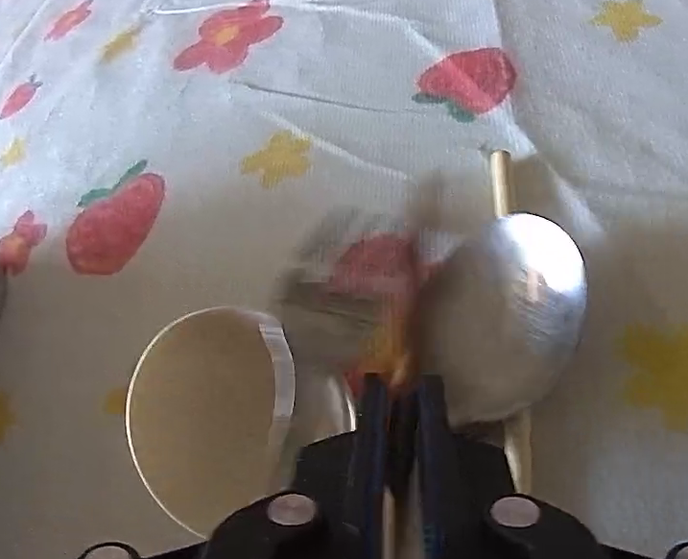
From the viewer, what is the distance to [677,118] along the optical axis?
0.507 ft

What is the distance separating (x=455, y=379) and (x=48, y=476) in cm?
13.6

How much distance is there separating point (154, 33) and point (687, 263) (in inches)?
11.11

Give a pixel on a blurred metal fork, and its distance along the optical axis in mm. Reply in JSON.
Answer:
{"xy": [324, 271], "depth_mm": 171}

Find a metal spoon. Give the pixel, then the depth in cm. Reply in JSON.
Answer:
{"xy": [525, 294], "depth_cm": 12.1}

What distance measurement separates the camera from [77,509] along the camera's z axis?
15.9cm

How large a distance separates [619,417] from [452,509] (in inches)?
2.44

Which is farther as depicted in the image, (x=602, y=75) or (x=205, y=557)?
(x=602, y=75)

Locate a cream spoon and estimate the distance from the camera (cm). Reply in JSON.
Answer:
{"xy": [203, 398], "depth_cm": 13.9}

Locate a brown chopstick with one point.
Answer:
[397, 360]

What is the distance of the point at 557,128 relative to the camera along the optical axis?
168 millimetres

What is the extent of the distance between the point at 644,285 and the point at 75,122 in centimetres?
26.7

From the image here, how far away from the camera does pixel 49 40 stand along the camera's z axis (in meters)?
0.356

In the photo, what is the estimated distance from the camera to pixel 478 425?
124 mm

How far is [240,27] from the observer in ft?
0.857

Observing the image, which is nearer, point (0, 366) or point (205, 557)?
point (205, 557)

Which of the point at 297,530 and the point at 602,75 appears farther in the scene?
the point at 602,75

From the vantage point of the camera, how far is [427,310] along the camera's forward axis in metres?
0.135

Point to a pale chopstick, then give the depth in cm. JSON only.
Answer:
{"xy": [505, 186], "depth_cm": 16.3}

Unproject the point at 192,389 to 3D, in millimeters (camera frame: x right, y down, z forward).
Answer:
(-37, 27, 140)

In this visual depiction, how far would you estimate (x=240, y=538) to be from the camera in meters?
0.075

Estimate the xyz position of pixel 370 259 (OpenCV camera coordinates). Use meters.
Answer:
(0.008, -0.006, 0.167)
